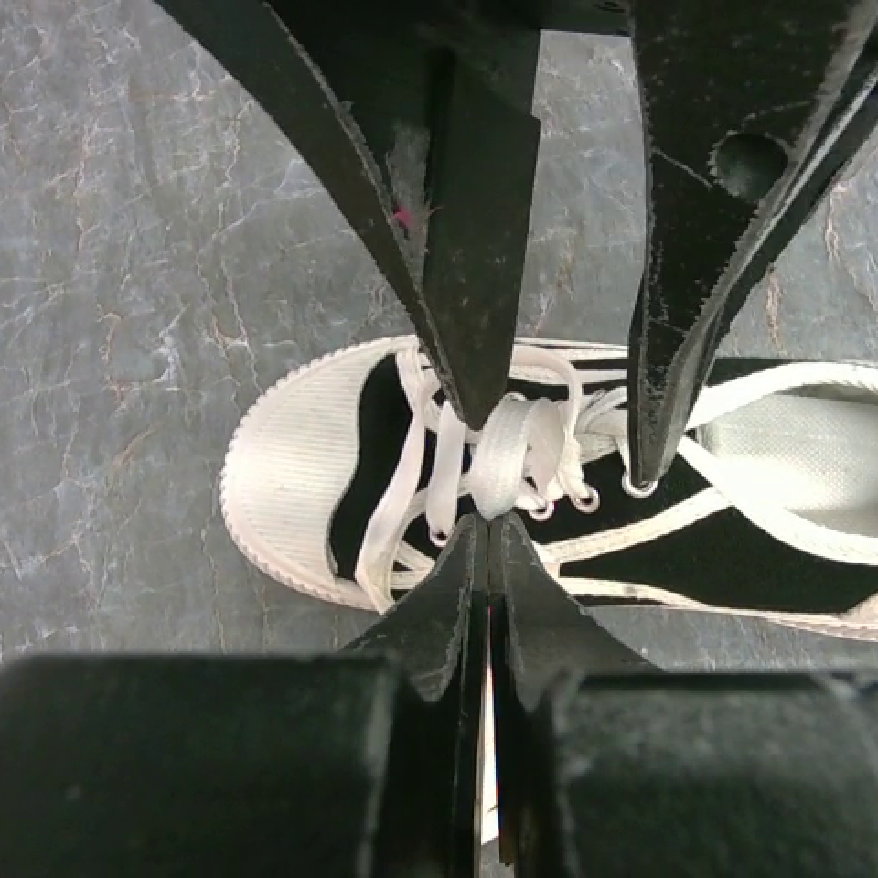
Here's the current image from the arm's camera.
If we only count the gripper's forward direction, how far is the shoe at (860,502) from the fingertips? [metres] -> 0.040 metres along the approach axis.
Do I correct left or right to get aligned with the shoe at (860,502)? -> Right.
